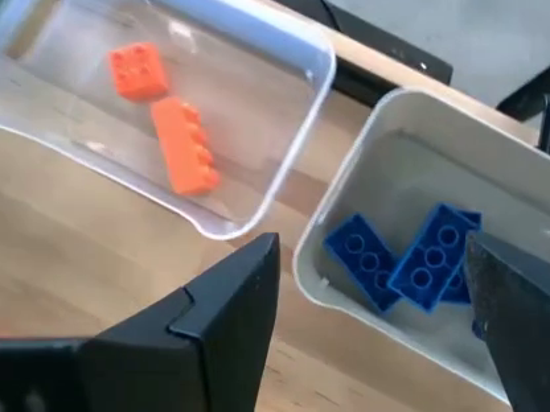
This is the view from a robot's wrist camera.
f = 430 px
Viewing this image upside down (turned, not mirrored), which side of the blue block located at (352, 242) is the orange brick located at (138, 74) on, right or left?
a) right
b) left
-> a
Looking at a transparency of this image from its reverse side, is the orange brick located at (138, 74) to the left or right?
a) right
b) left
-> a
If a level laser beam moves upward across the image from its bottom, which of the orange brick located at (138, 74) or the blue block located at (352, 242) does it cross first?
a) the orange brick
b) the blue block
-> b
